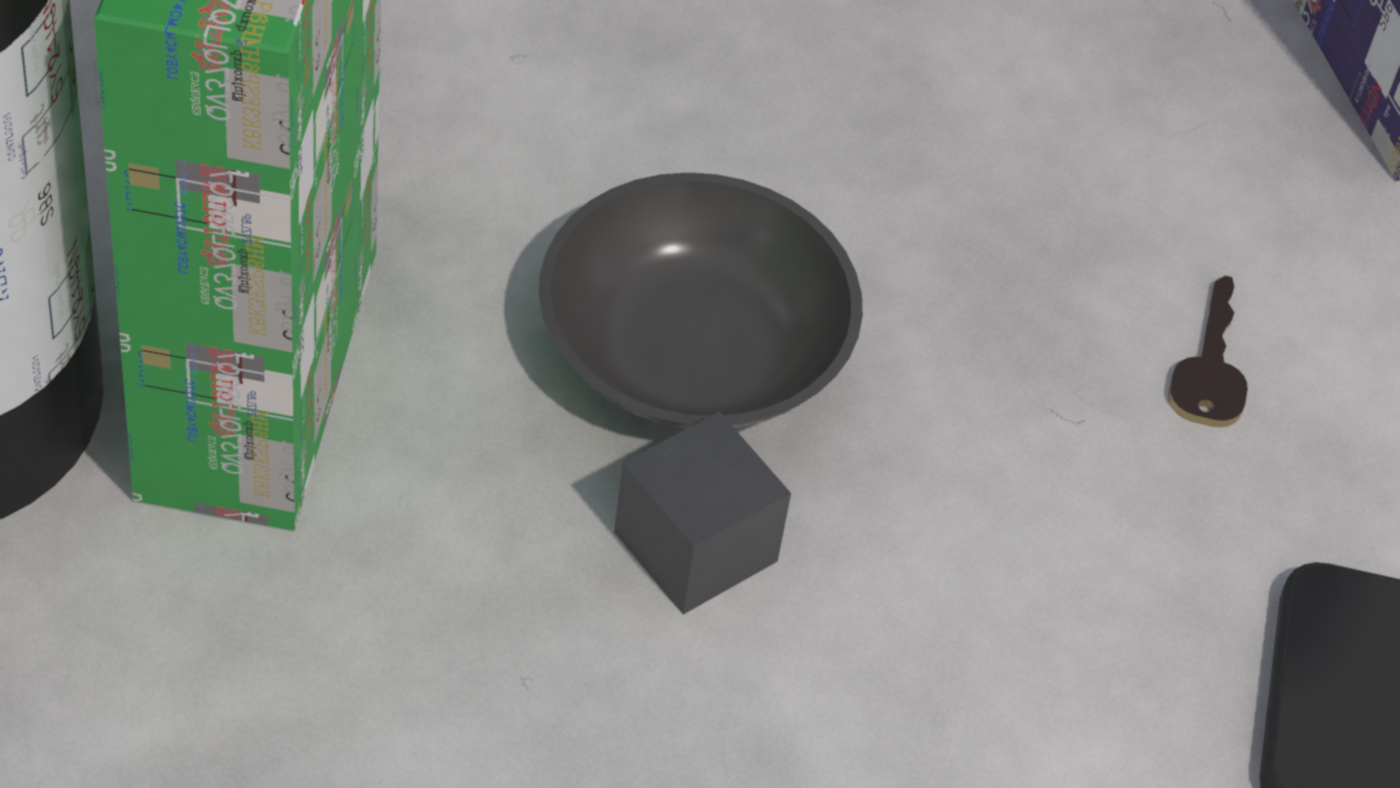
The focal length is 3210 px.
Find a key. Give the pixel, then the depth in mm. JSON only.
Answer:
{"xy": [1211, 371], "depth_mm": 840}

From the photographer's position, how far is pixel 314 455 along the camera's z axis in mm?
796

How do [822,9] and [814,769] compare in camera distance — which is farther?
[822,9]

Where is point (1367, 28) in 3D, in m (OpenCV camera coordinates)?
(0.185, -0.101, 0.889)

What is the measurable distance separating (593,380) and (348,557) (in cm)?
7.5

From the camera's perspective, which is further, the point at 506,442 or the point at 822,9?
the point at 822,9

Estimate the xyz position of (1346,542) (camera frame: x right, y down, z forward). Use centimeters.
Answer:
(16.4, 3.8, 81.4)

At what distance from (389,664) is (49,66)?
16.9cm

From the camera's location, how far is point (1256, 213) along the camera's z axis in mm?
879

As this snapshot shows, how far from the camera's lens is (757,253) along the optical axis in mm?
842

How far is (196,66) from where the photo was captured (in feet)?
2.162

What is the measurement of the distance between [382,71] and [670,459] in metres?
0.170

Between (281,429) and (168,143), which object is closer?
(168,143)

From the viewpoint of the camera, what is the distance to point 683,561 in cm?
76.8

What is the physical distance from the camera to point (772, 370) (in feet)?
2.706

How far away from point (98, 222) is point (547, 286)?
0.123m

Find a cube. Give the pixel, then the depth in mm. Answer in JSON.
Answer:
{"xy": [701, 512], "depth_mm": 765}

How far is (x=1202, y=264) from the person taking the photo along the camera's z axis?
866mm

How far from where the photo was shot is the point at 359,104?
76.2 centimetres
